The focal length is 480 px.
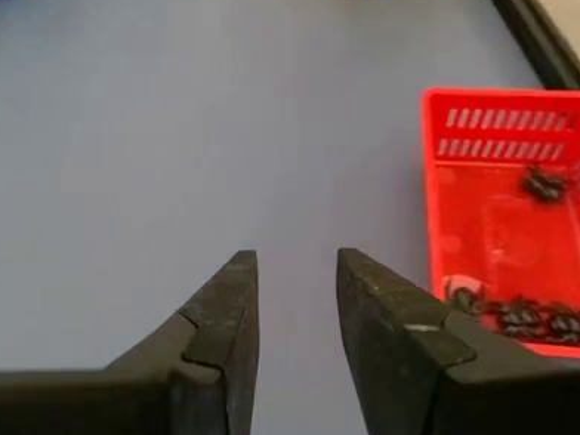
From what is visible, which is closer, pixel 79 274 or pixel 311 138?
pixel 79 274

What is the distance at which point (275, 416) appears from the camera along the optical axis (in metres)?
0.26

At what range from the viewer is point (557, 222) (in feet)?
1.01

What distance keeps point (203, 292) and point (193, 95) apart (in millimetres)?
318

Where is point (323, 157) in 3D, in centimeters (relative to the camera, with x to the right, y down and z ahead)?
(2.3, -4.3, 34.1)

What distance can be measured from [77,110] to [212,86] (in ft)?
0.36

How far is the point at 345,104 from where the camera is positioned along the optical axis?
0.36 m

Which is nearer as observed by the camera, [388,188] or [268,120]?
[388,188]

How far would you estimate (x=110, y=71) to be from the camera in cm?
39.0

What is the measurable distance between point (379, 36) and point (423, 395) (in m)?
0.38

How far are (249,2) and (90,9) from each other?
0.498 feet

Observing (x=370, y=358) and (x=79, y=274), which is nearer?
(x=370, y=358)

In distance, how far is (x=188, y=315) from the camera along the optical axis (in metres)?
0.07

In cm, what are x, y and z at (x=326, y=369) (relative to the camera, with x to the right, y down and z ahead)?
(1.9, 8.4, 27.2)

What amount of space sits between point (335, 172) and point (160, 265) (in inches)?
5.24

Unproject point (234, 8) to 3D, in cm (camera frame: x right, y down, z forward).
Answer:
(-5.0, -18.9, 42.2)

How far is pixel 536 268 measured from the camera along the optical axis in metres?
0.30

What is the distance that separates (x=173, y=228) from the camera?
31.8cm

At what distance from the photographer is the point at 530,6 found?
383 millimetres

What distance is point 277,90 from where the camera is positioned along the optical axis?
0.37 metres

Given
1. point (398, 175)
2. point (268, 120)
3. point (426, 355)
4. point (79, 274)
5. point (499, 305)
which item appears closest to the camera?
point (426, 355)

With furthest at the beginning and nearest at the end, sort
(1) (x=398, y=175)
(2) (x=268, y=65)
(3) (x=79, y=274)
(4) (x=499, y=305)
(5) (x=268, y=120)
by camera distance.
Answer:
(2) (x=268, y=65) > (5) (x=268, y=120) > (1) (x=398, y=175) > (3) (x=79, y=274) > (4) (x=499, y=305)

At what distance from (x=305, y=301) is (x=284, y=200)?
0.07 meters
